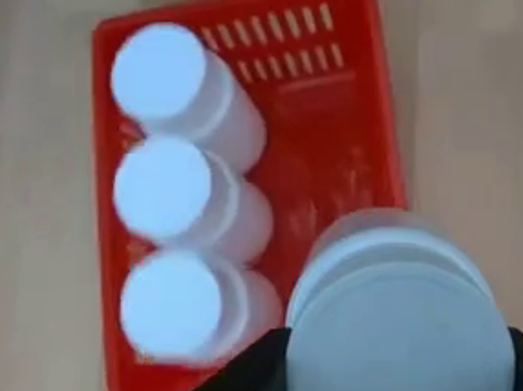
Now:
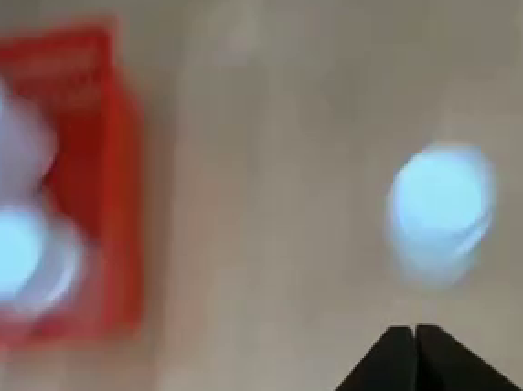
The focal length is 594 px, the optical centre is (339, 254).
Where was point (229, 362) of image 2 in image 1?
out of view
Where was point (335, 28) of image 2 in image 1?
out of view
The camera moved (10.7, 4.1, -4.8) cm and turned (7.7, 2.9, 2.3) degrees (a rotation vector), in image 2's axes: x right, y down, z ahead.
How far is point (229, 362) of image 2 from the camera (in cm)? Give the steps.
In image 1: out of view, so can't triangulate
Estimated depth ≈ 28.3 cm
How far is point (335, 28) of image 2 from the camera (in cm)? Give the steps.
In image 1: out of view, so can't triangulate
Estimated depth ≈ 32.9 cm
